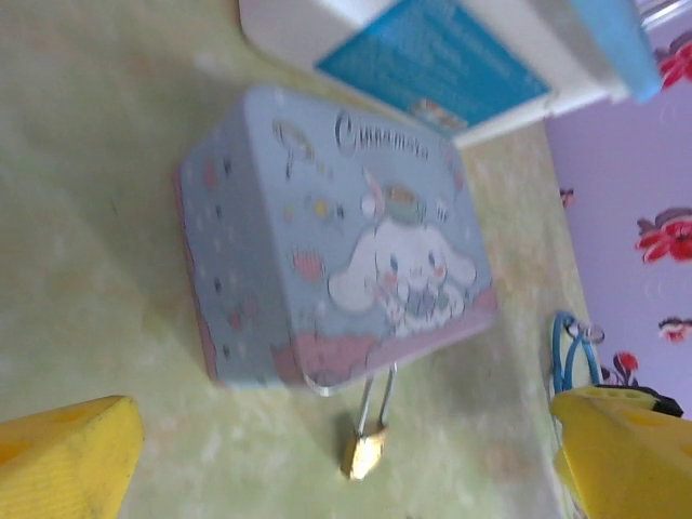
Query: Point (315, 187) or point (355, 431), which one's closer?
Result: point (315, 187)
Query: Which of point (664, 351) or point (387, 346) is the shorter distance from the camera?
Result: point (387, 346)
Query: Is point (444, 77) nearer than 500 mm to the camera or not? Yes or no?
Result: yes
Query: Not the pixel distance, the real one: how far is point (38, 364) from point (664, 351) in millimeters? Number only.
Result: 774
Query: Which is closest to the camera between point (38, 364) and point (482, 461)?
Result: point (38, 364)
